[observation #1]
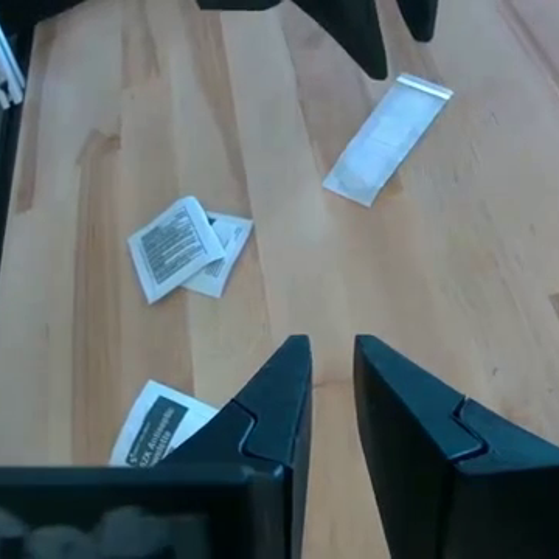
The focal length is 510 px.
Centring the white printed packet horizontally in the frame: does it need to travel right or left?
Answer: Right
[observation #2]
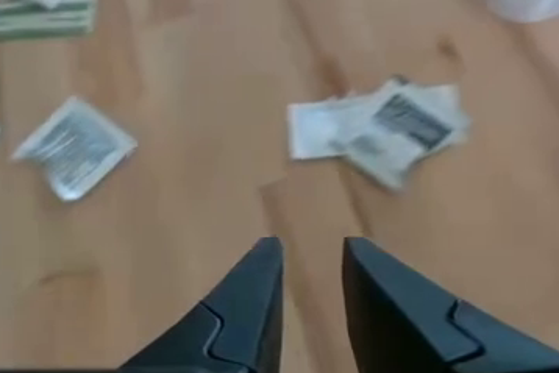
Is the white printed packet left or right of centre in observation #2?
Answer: Left
